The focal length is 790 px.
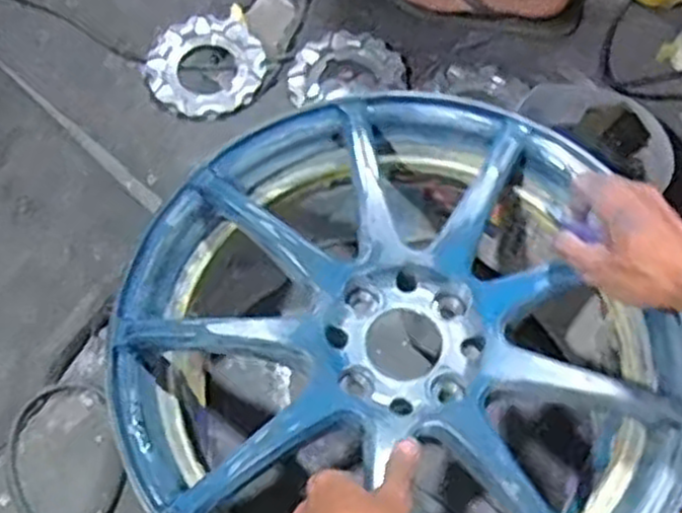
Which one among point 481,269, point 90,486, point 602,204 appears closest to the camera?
point 602,204

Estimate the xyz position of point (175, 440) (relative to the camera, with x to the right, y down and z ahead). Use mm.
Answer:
(-120, 134, 573)

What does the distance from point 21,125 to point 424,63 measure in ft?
1.544

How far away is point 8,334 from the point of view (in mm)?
802

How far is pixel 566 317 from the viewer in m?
0.759

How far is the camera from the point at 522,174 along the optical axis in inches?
26.71

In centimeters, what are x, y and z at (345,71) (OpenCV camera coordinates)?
(0.5, -21.5, 91.4)

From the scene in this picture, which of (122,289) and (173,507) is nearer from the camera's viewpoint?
(173,507)

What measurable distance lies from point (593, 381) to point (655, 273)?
0.096m

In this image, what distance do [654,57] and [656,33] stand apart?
0.142ft

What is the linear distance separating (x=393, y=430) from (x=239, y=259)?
26.3 cm

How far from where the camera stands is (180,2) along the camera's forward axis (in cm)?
98.4

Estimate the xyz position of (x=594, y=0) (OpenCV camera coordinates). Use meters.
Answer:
(0.315, -0.318, 0.972)

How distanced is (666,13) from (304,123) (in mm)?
538

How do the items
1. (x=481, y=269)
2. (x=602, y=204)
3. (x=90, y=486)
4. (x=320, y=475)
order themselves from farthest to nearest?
1. (x=481, y=269)
2. (x=90, y=486)
3. (x=602, y=204)
4. (x=320, y=475)

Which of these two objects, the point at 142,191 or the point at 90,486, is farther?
the point at 142,191

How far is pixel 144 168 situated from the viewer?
886 mm

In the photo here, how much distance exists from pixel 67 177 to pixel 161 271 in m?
0.313

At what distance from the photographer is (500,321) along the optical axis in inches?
23.68

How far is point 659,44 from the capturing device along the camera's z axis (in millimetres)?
913

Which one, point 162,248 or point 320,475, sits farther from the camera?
point 162,248

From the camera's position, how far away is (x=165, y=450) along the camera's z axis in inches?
21.86

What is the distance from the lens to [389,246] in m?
0.624
